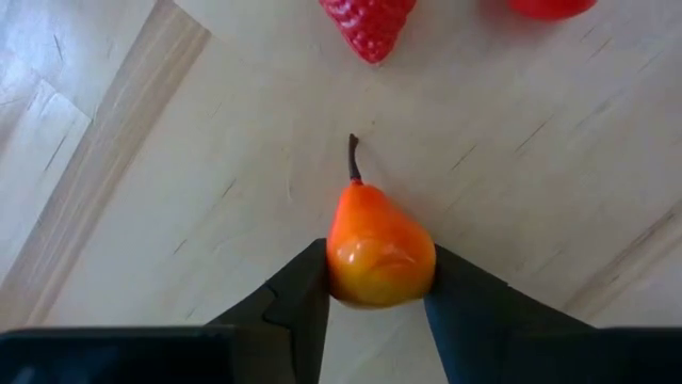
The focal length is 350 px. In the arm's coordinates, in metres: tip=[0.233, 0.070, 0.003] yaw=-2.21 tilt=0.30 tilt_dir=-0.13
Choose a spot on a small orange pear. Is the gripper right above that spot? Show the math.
Small orange pear: at (375, 240)
Spot straight below the gripper: (375, 255)
Error right in the image ≈ 0.001 m
Error up in the image ≈ 0.010 m
Image right, in the arm's axes = (cos(yaw), sin(yaw)) = (cos(-2.21), sin(-2.21)) = (-0.597, -0.803)
Image up, in the arm's axes = (-sin(yaw), cos(yaw)) = (0.803, -0.597)
Move = error right * image right + error up * image up = 0.001 * (-0.597, -0.803) + 0.010 * (0.803, -0.597) = (0.007, -0.007) m
New position = tip + move = (0.233, 0.070) + (0.007, -0.007) = (0.240, 0.063) m
Length of the move = sqrt(0.007^2 + (-0.007)^2) = 0.010 m
Lined up (within 0.02 m)? 0.010 < 0.02, so yes
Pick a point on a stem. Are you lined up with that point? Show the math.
Stem: at (352, 159)
Spot straight below the gripper: (375, 255)
Error right in the image ≈ -0.008 m
Error up in the image ≈ 0.030 m
Image right, in the arm's axes = (cos(yaw), sin(yaw)) = (cos(-2.21), sin(-2.21)) = (-0.597, -0.803)
Image up, in the arm's axes = (-sin(yaw), cos(yaw)) = (0.803, -0.597)
Move = error right * image right + error up * image up = -0.008 * (-0.597, -0.803) + 0.030 * (0.803, -0.597) = (0.029, -0.011) m
New position = tip + move = (0.233, 0.070) + (0.029, -0.011) = (0.262, 0.059) m
Length of the move = sqrt(0.029^2 + (-0.011)^2) = 0.031 m
Lined up (within 0.02 m)? 0.031 >= 0.02, so no
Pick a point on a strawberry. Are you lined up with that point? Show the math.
Strawberry: at (368, 25)
Spot straight below the gripper: (375, 255)
Error right in the image ≈ -0.001 m
Error up in the image ≈ 0.064 m
Image right, in the arm's axes = (cos(yaw), sin(yaw)) = (cos(-2.21), sin(-2.21)) = (-0.597, -0.803)
Image up, in the arm's axes = (-sin(yaw), cos(yaw)) = (0.803, -0.597)
Move = error right * image right + error up * image up = -0.001 * (-0.597, -0.803) + 0.064 * (0.803, -0.597) = (0.052, -0.037) m
New position = tip + move = (0.233, 0.070) + (0.052, -0.037) = (0.285, 0.033) m
Length of the move = sqrt(0.052^2 + (-0.037)^2) = 0.064 m
Lined up (within 0.02 m)? 0.064 >= 0.02, so no
